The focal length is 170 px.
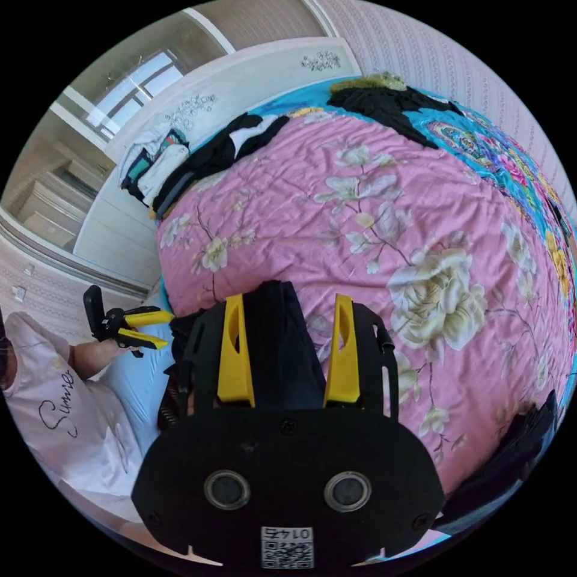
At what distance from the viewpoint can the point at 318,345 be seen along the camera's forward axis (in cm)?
24.3

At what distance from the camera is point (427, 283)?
21.1cm

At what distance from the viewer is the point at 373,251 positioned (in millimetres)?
253

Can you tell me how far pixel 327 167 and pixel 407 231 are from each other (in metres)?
0.24

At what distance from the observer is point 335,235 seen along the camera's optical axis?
0.920 ft

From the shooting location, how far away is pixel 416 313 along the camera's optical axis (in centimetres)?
20.7

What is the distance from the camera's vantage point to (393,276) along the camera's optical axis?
235 mm

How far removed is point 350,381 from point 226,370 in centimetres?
5.3

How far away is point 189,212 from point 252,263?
1.201 ft

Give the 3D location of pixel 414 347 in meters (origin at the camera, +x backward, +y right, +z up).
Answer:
(-0.194, 0.177, -0.074)

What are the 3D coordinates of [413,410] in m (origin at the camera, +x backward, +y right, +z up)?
(-0.163, 0.172, -0.161)

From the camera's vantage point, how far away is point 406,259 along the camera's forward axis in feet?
0.76

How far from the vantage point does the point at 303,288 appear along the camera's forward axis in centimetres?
27.5

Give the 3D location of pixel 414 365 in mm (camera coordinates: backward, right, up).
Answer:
(-185, 174, -98)

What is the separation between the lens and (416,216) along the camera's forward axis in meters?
0.24

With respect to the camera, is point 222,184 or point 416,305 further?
point 222,184

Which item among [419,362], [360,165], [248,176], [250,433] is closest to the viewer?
[250,433]

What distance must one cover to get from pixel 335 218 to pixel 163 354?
1.993 feet

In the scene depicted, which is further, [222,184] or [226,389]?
[222,184]

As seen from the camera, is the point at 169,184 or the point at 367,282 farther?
the point at 169,184

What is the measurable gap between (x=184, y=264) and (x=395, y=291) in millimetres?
488

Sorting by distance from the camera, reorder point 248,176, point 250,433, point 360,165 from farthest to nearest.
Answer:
point 248,176, point 360,165, point 250,433

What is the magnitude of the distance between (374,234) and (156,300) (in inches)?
24.96
